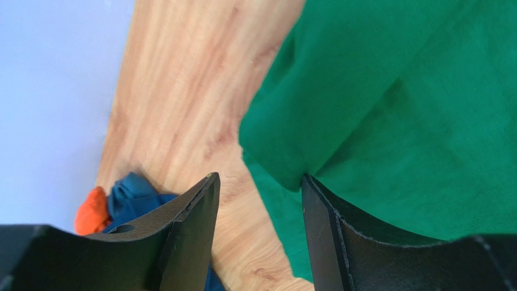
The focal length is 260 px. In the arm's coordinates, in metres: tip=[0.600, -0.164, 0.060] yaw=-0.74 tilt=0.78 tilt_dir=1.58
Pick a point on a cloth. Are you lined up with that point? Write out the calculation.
Cloth: pixel (92, 221)
Going straight down, the gripper lands at: (295, 159)
Error right in the picture: about -0.192 m
Error up in the picture: about -0.091 m
Picture right, in the arm's axes = (cos(yaw), sin(yaw)) = (cos(-0.74), sin(-0.74)) = (0.738, -0.674)
Picture up, in the arm's axes = (-sin(yaw), cos(yaw)) = (0.674, 0.738)
Move = error right * picture right + error up * picture up = -0.192 * (0.738, -0.674) + (-0.091) * (0.674, 0.738) = (-0.203, 0.062) m
Goal = tip + move = (0.600, -0.164) + (-0.203, 0.062) = (0.397, -0.102) m
Length of the move = sqrt((-0.203)^2 + 0.062^2) = 0.212 m
Lined up (within 0.02 m)? 0.212 >= 0.02, so no
